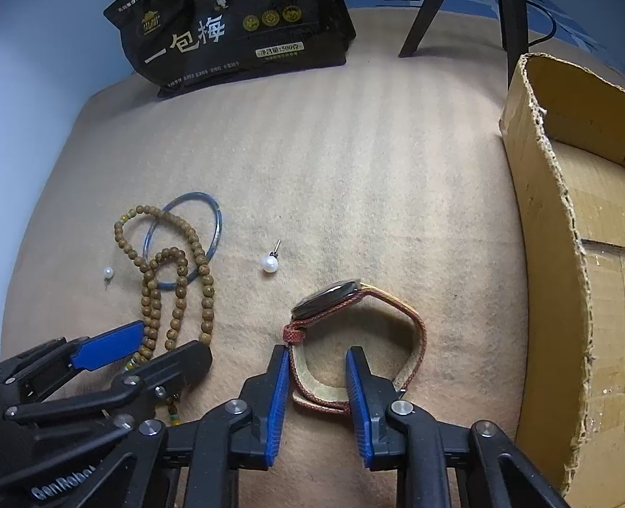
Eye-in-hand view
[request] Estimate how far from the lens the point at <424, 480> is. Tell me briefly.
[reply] Around 4.5 centimeters.
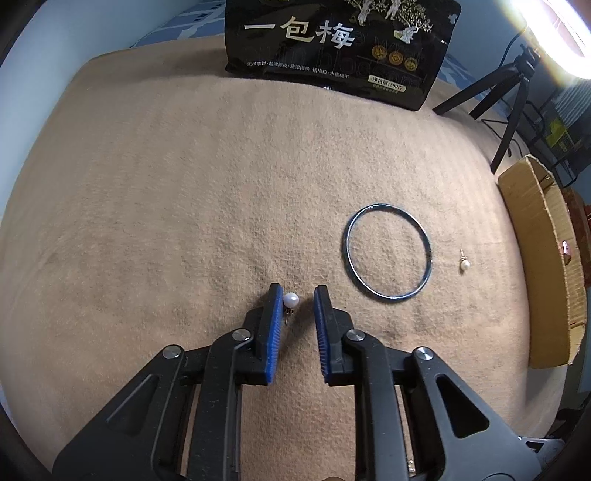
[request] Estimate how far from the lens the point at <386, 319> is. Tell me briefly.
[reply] Around 12.9 centimeters.
